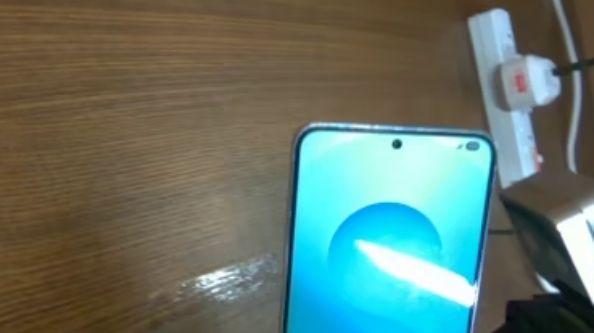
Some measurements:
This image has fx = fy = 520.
### Along the camera's left-right direction, which way would the phone at x=390, y=180 have to move to get farther from the white plug at x=530, y=82: left or right?
Options: left | right
left

### Suppose the white plug at x=530, y=82 gets bumped leftward in the photo. Does that move it toward the centre?
Options: no | yes
yes

